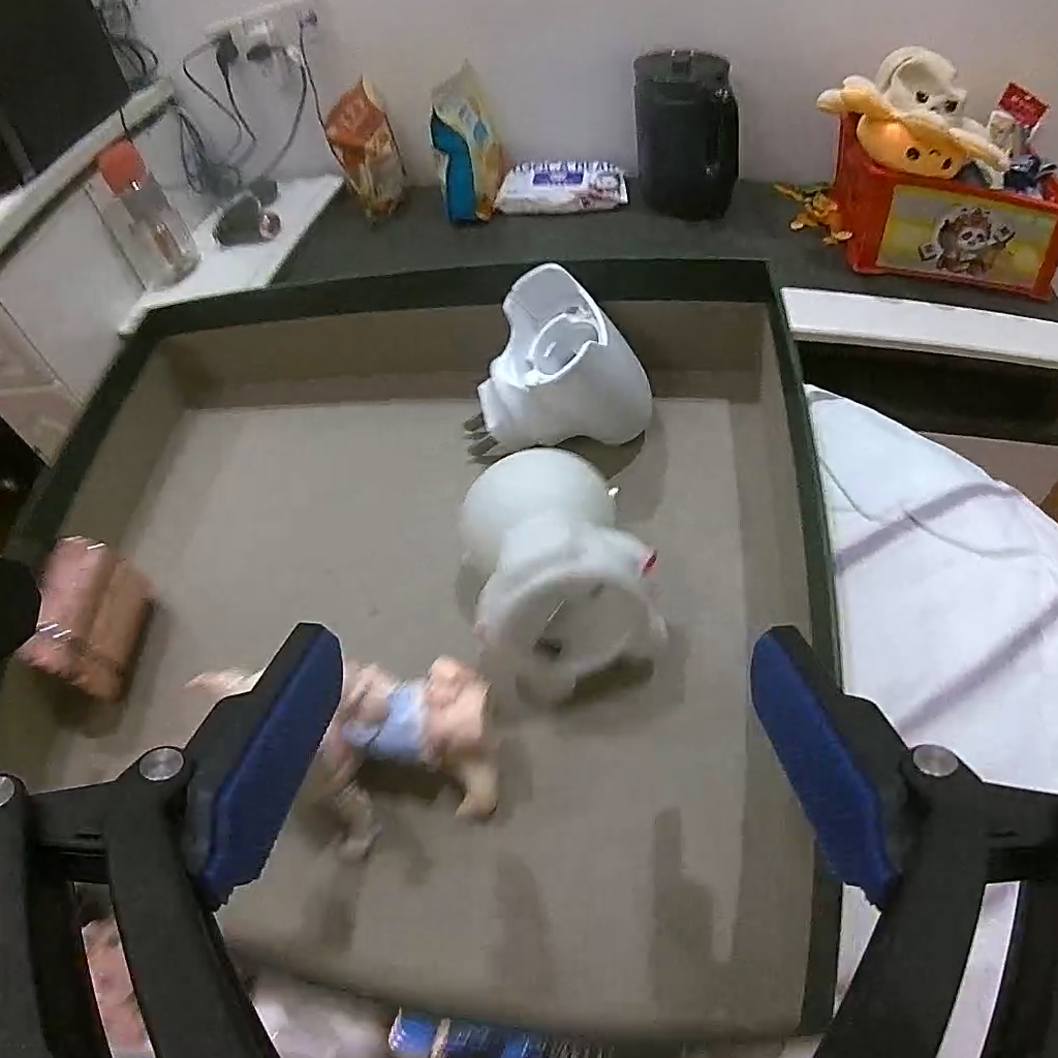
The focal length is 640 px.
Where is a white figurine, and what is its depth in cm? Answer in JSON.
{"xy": [563, 602], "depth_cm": 15.5}
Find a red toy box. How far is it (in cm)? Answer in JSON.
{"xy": [913, 225], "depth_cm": 67.1}
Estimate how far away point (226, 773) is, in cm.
7.0
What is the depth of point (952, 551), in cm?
19.0
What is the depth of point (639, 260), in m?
0.219
